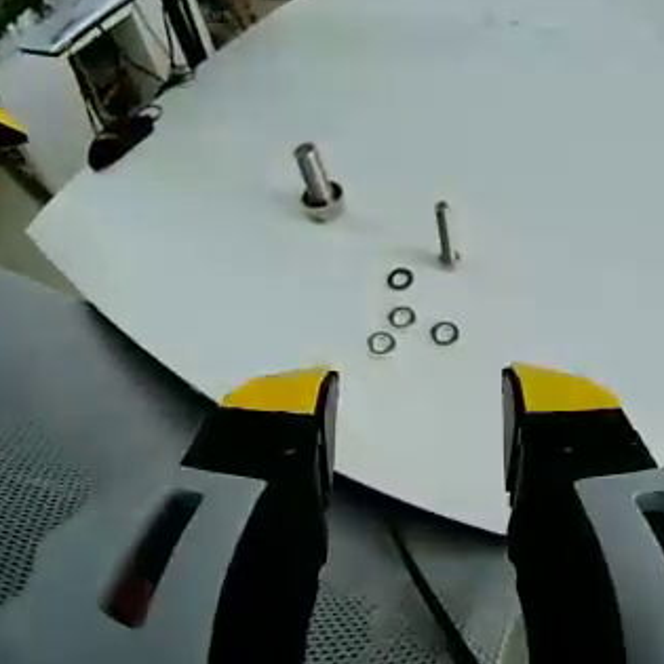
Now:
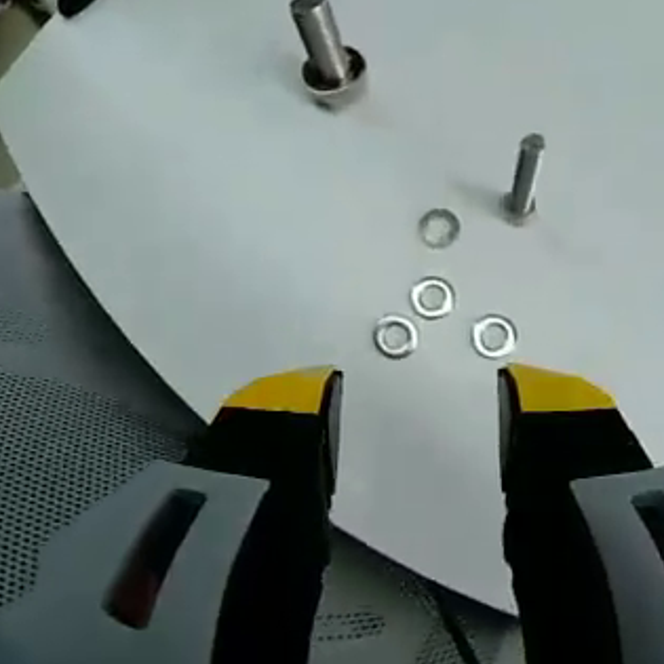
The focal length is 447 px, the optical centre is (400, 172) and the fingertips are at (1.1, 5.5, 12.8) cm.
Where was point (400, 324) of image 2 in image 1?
[382, 333]
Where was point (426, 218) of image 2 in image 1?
[392, 274]
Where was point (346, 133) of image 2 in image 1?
[333, 236]
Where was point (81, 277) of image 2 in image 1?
[141, 347]
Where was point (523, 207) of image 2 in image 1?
[451, 258]
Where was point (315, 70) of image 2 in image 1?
[311, 196]
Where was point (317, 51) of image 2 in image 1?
[312, 182]
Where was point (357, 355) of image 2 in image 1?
[351, 359]
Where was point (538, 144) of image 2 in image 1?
[446, 207]
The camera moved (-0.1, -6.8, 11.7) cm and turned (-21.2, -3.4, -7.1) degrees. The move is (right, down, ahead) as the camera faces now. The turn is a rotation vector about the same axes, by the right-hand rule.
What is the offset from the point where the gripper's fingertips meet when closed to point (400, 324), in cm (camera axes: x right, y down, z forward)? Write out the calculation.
Match in image 1: (382, 333)
Lens distortion: small
With the camera's turn undone = (382, 333) rotated by (21.2, 3.4, 7.1) degrees = (400, 160)
Parallax in y = 160 − 324 = -164 px
Pixels from centre = 160 − 172 = -12 px
Depth = (focal length × move down − pixels from centre × move ahead) ÷ parallax = (447 × (-6.8) − (-12) × 11.7) ÷ (-164) = (-3039.6 − (-140.4)) ÷ (-164) = -2899.2 ÷ (-164) = 17.7 cm
Right of the camera ≈ 0.0 cm
Down from the camera ≈ 6.3 cm
Offset = (right, down, depth) − fingertips = (0.0, 6.3, 17.7) − (1.1, 5.5, 12.8) = (-1.1, 0.8, 4.9) cm
Between the fingers? no
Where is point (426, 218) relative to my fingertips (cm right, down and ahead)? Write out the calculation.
Match in image 1: (392, 274)
Lens distortion: small
With the camera's turn undone = (392, 274) rotated by (21.2, 3.4, 7.1) degrees = (417, 107)
Parallax in y = 107 − 218 = -111 px
Pixels from centre = 107 − 172 = -65 px
Depth = (focal length × move down − pixels from centre × move ahead) ÷ parallax = (447 × (-6.8) − (-65) × 11.7) ÷ (-111) = (-3039.6 − (-760.5)) ÷ (-111) = -2279.1 ÷ (-111) = 20.5 cm
Right of the camera = (x − centre x) × depth ÷ focal length = (426 − 400) × 20.5 ÷ 447 = 1.2 cm
Down from the camera = (y − centre y) × depth ÷ focal length = (218 − 172) × 20.5 ÷ 447 = 2.1 cm
Offset = (right, down, depth) − fingertips = (1.2, 2.1, 20.5) − (1.1, 5.5, 12.8) = (0.1, -3.4, 7.7) cm
Between the fingers? no
